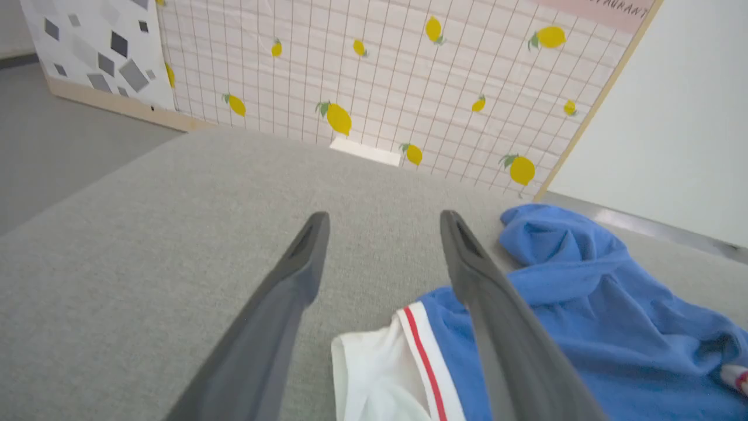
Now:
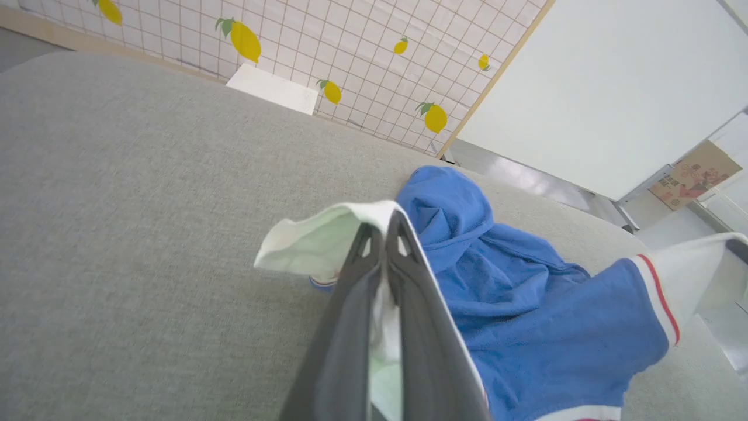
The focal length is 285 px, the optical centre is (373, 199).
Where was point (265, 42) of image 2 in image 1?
[354, 118]
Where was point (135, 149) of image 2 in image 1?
[258, 194]
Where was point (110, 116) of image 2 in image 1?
[240, 169]
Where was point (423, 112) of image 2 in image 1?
[507, 165]
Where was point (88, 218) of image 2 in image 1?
[219, 247]
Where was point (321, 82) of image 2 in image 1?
[403, 146]
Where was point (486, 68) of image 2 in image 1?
[573, 113]
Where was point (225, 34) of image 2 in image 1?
[323, 114]
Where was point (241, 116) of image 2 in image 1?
[341, 168]
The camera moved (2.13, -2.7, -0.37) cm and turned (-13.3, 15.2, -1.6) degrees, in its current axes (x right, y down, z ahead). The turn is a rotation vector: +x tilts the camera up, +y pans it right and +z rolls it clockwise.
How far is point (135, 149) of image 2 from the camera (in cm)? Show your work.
Same point in image 1: (258, 194)
Lens distortion: too large to triangulate
Depth by eye ≈ 23.4 cm
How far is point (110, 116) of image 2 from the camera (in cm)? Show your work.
Same point in image 1: (240, 169)
Lens distortion: too large to triangulate
Depth by eye ≈ 25.0 cm
